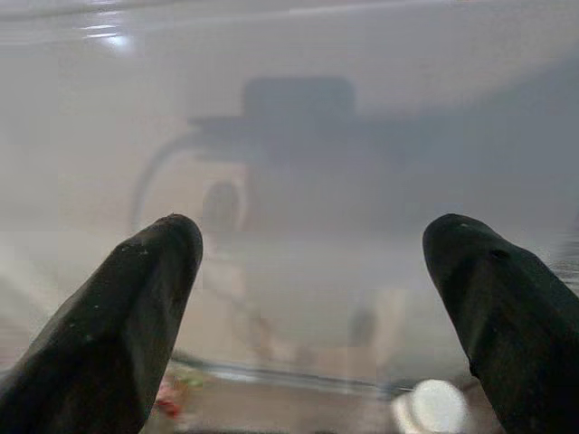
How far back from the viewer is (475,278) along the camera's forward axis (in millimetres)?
76

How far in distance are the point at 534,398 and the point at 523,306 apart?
0.050ft

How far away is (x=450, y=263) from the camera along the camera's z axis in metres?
0.085

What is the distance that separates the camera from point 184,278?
0.086 m

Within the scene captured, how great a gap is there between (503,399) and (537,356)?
0.041 feet

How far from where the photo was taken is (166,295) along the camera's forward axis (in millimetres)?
75

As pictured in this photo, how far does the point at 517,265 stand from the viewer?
0.224 feet

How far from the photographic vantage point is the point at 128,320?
6.0cm

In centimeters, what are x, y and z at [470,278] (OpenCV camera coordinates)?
(3.8, 1.3, 7.7)

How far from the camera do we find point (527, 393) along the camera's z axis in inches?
2.48

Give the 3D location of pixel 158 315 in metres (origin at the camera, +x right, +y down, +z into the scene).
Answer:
(-0.026, 0.019, 0.071)

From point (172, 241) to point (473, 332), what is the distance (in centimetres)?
6.7

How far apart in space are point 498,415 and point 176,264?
0.070 m

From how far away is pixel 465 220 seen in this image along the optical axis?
0.094 metres

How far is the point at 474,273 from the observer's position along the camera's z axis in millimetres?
76

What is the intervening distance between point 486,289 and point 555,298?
0.012 metres

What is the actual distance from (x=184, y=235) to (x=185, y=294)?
1.4 cm

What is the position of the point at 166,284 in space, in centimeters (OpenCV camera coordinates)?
(-2.5, 1.4, 7.5)
